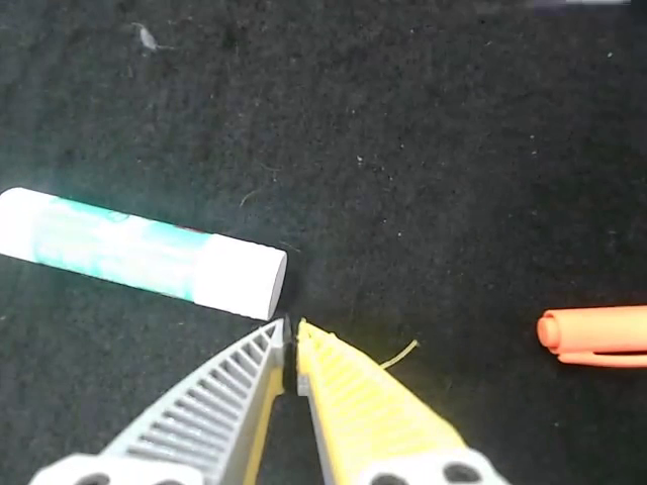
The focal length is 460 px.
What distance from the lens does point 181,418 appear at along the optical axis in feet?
0.30
